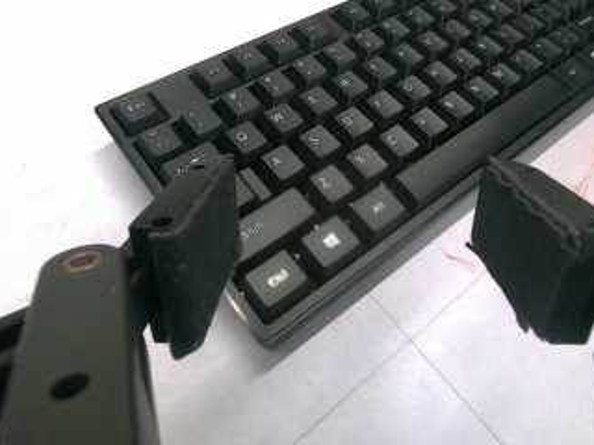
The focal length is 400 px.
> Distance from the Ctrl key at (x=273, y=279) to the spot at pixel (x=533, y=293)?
About 8.2 cm
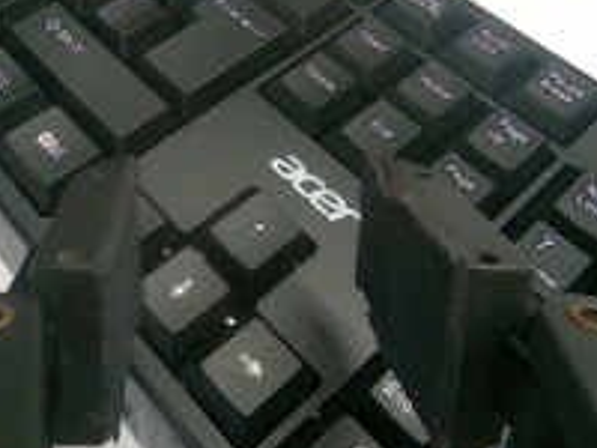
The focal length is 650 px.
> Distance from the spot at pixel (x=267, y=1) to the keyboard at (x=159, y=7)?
About 2.8 cm
